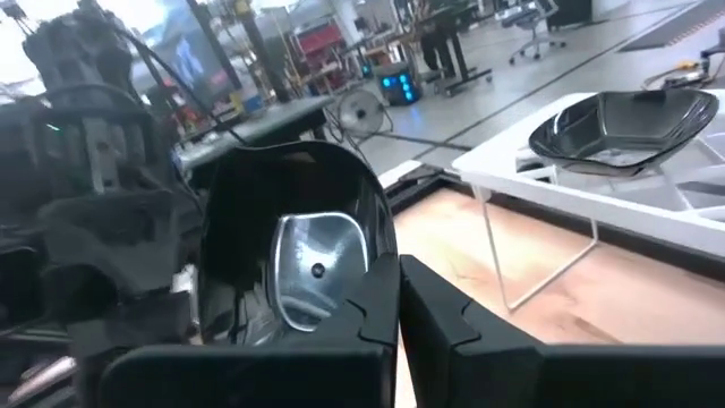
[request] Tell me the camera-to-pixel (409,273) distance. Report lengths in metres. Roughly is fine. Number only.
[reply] 0.09
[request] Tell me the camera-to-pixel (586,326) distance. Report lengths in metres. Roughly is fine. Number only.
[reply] 0.30
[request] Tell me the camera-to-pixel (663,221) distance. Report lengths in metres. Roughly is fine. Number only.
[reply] 0.16
